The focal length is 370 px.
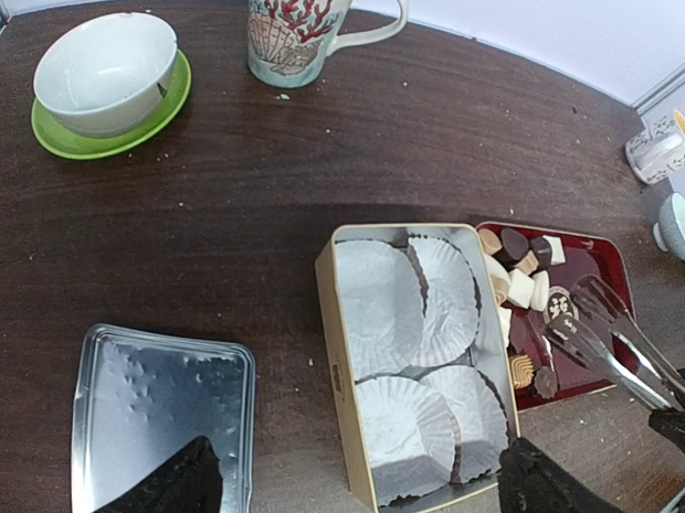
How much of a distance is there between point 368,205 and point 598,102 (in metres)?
0.555

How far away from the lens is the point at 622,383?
0.788ft

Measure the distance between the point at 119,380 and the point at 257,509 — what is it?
12.7 centimetres

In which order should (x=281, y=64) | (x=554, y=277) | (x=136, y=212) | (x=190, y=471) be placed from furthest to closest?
(x=554, y=277) → (x=281, y=64) → (x=136, y=212) → (x=190, y=471)

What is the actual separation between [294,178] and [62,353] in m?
0.224

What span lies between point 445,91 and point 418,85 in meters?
0.037

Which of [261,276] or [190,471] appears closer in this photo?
[190,471]

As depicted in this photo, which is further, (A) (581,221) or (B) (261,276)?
(A) (581,221)

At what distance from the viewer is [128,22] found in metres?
0.237

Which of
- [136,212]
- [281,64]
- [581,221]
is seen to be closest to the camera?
[136,212]

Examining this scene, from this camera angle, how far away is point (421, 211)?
1.053ft

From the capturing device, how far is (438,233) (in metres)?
0.276

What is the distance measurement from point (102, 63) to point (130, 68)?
2.8cm

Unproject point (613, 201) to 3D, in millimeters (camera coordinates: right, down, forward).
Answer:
(384, -83, 429)

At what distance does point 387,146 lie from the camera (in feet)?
1.104

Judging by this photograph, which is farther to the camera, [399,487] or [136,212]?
[136,212]

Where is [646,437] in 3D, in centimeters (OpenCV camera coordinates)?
(37.4, 22.0, 31.1)

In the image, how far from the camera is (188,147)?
283mm

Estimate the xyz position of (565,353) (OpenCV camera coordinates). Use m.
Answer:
(0.218, 0.094, 0.311)

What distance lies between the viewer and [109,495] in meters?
0.179

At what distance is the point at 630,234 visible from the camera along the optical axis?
0.417 m

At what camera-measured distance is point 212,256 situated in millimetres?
258

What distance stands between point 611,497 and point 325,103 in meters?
0.519
